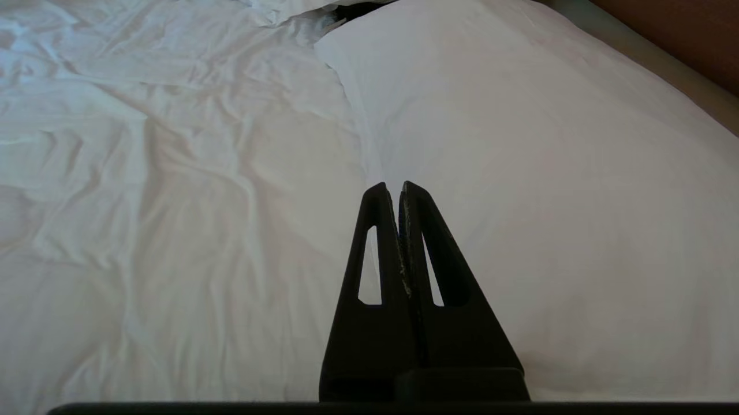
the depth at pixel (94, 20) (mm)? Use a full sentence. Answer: Seen from the camera, pixel (94, 20) lies at a depth of 882 millimeters.
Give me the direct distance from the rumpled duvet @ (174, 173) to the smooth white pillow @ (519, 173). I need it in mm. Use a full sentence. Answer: As the crow flies, the rumpled duvet @ (174, 173) to the smooth white pillow @ (519, 173) is 465 millimeters.
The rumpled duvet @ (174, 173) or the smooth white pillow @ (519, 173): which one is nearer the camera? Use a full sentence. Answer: Measured from the camera, the closer of the rumpled duvet @ (174, 173) and the smooth white pillow @ (519, 173) is the smooth white pillow.
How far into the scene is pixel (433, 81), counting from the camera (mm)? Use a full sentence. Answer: The depth of pixel (433, 81) is 414 millimeters.
